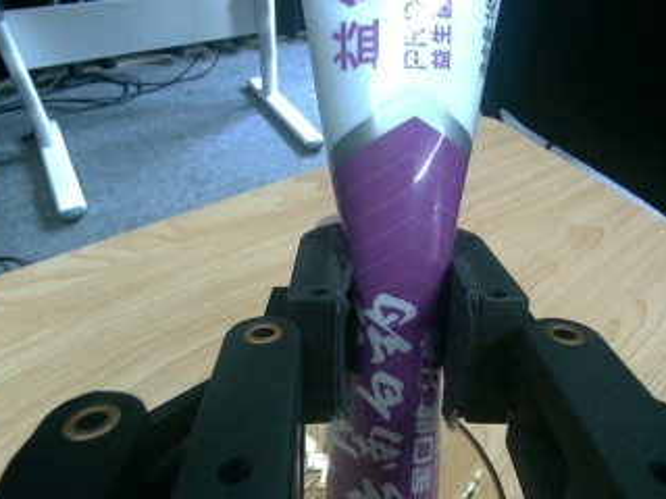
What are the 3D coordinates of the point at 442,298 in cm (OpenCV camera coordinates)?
(2.2, 1.0, 8.9)

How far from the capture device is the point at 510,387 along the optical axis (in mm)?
78

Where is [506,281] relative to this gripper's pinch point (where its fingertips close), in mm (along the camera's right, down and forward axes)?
(19, -2, -32)

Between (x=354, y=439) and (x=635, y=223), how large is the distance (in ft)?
1.276

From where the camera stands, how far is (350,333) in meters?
0.092

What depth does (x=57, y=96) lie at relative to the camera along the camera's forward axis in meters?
1.656

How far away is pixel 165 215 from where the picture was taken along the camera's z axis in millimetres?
1243

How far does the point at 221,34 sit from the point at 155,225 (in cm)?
135.1

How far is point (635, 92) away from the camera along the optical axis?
3.241ft

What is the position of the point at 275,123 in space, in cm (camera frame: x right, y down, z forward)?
(-20.0, -44.5, 160.2)

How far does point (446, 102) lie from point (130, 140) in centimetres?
159.8

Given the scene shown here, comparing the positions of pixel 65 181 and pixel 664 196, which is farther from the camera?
pixel 65 181

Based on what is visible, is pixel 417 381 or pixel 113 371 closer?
pixel 417 381

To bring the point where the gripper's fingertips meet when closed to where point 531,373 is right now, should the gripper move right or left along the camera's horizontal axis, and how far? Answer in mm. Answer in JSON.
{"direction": "right", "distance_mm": 18}

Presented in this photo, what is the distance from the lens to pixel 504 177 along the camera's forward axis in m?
0.416

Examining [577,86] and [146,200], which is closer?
[577,86]

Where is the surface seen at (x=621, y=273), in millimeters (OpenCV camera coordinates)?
(219, 18, 335)

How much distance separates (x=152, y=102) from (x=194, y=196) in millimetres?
590

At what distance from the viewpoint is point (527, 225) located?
370 millimetres

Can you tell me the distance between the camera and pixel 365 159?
0.083 m

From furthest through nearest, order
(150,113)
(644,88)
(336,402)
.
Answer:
(150,113), (644,88), (336,402)

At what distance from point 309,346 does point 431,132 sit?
44mm

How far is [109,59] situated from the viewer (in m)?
1.793

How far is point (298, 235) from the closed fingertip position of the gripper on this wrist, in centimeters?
23.8

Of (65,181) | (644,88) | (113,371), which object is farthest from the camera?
(65,181)

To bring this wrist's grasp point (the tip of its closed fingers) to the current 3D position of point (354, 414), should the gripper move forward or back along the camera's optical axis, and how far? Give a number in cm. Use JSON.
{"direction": "back", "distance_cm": 2.0}

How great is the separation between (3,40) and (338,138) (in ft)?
4.855
